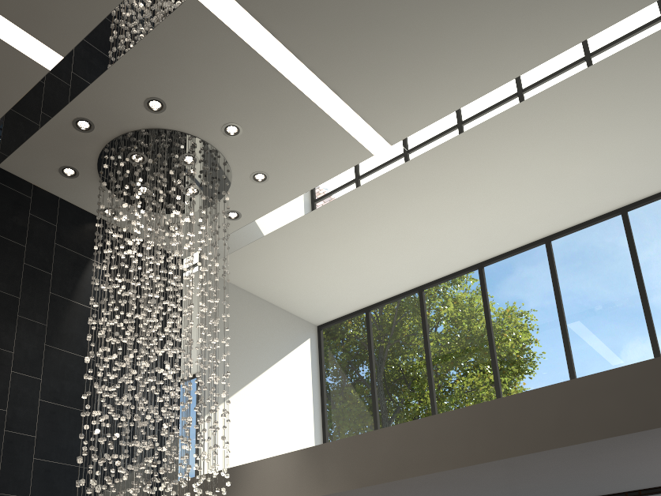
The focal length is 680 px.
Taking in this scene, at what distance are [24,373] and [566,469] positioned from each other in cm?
489

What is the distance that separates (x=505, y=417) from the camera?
209 inches

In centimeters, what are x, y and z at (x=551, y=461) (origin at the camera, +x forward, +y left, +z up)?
(531, -179, -170)

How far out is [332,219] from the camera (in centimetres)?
787

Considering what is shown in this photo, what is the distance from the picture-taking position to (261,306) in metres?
9.26

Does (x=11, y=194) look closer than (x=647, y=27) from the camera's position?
No

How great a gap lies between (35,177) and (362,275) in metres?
4.03

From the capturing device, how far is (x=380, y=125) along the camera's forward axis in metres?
6.66

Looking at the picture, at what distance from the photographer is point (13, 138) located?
6.48 meters

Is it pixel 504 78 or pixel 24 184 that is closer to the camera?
pixel 504 78

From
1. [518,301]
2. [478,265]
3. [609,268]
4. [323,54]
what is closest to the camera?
[323,54]

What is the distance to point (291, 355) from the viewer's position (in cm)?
938

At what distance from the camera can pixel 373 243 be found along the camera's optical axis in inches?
328

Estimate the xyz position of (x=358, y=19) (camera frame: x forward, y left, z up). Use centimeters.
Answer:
(567, -21, 169)

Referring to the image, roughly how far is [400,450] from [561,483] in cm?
161

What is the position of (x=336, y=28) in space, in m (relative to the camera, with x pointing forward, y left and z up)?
(5.72, -0.04, 1.64)

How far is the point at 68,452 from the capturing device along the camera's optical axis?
605cm

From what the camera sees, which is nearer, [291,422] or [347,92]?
[347,92]

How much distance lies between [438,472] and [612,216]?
4.06m

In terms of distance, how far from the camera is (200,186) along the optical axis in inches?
284

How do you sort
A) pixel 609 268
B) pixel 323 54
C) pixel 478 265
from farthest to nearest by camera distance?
pixel 478 265, pixel 609 268, pixel 323 54

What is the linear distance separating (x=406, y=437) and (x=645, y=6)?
381 centimetres

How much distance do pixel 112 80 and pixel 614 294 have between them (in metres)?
5.50
